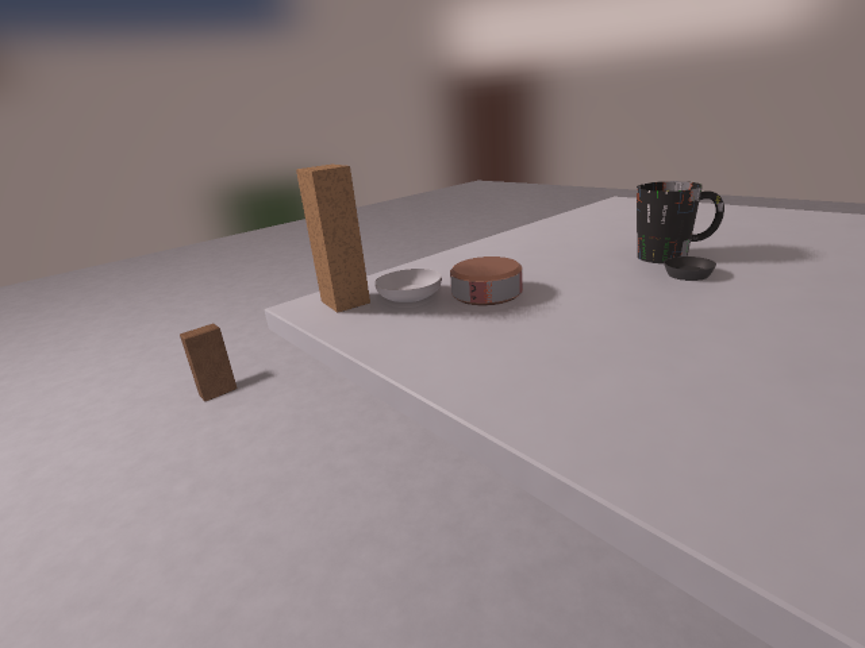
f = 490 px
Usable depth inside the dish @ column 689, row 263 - 1.1 cm
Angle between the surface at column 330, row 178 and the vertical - 0°
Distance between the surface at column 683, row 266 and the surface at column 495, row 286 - 25.1 cm
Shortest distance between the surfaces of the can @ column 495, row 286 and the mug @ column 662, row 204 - 18.2 cm
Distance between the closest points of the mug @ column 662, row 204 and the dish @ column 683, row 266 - 1.7 cm
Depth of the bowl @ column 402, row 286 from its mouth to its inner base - 1.8 cm
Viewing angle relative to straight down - 66°
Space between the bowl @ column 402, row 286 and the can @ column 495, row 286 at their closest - 1.1 cm
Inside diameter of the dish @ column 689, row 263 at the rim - 5.3 cm
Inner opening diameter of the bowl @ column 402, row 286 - 7.9 cm
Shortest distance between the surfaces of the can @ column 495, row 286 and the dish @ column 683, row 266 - 17.3 cm
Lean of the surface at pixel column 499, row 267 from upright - 89°
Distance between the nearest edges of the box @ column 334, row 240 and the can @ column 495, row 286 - 9.9 cm
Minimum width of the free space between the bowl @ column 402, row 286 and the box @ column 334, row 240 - 0.9 cm
